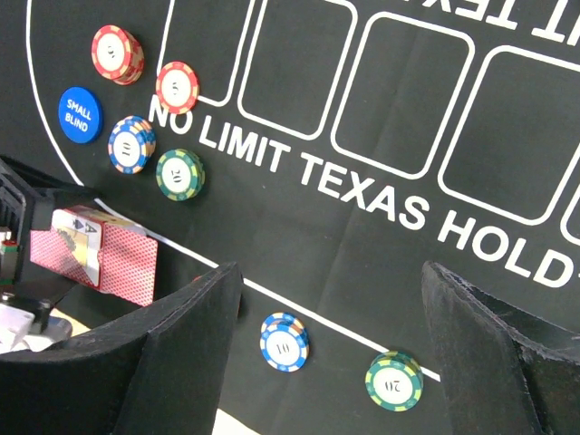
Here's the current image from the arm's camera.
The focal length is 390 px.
Query: Guess how far pixel <233, 145> is from the lens. Answer in m. Leave out the unit.
Result: 0.31
Query: Pixel <493, 305> vs pixel <459, 37>: is the first one nearer the camera? (yes/no)
Result: Yes
Query: i need the depth for pixel <70, 171>
Answer in m. Leave out the unit.
Result: 0.39
Query: how far away is pixel <532, 204> from the camera in this shot
Answer in m. Leave out the unit.
Result: 0.23
Query: Tell me how far into the scene pixel <236, 208> sits, measured from the camera. Answer in m. Leave out the unit.
Result: 0.32
